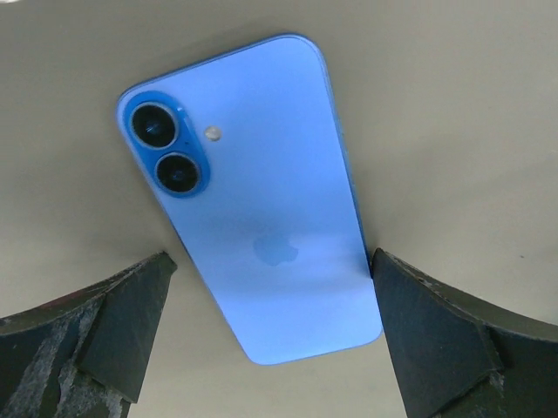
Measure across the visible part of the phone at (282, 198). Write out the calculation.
Real size: about 7.1 cm
Endpoints: (173, 224), (351, 183)
Size in pixels = sqrt((351 - 173)^2 + (224 - 183)^2) = 183 px
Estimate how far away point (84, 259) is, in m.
0.151
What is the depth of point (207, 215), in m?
0.133
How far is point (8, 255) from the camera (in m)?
0.149
